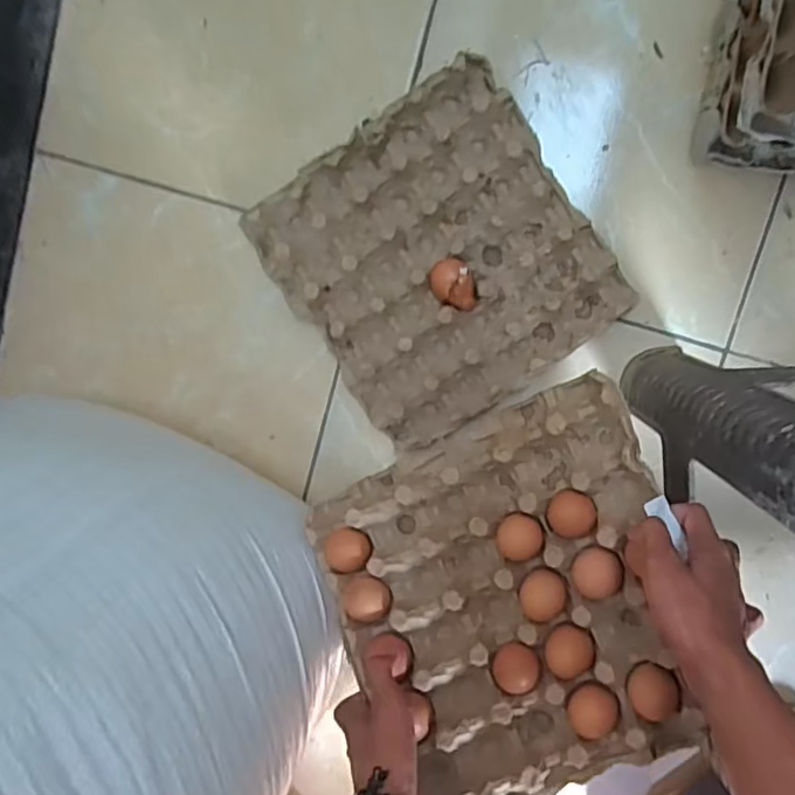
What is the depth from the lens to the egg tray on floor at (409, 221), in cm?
68.2
